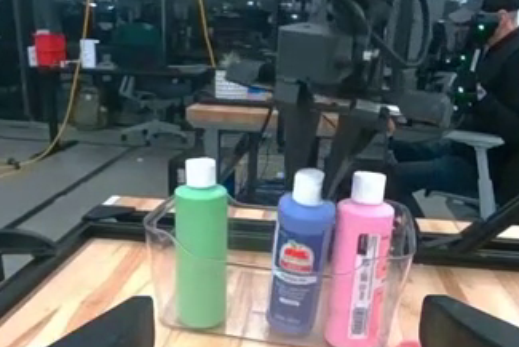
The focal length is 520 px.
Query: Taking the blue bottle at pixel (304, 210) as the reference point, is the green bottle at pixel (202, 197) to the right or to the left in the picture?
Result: Left
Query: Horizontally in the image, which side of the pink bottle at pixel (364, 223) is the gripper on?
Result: Left
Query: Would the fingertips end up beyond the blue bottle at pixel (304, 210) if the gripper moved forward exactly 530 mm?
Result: Yes
